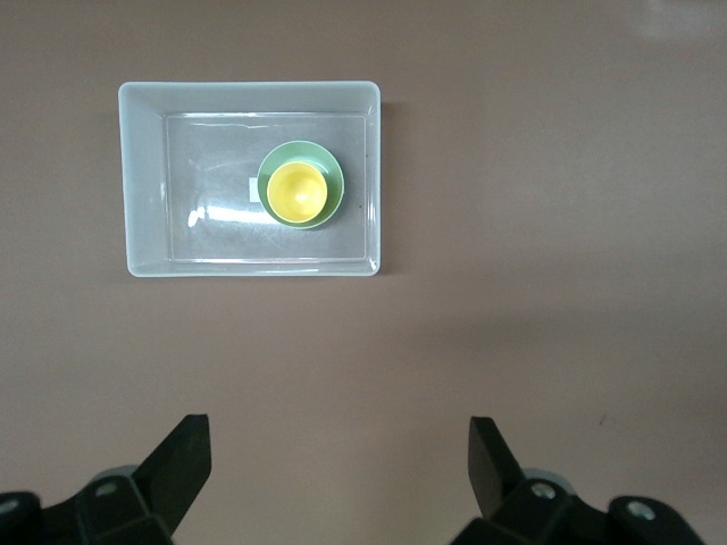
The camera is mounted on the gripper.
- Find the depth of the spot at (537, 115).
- 64.2 cm
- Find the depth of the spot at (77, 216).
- 64.1 cm
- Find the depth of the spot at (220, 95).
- 57.1 cm
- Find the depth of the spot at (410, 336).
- 66.9 cm
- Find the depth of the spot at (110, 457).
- 67.7 cm
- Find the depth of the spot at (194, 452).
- 13.8 cm
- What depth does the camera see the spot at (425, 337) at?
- 67.0 cm
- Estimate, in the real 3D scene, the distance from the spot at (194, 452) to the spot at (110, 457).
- 67.7 cm
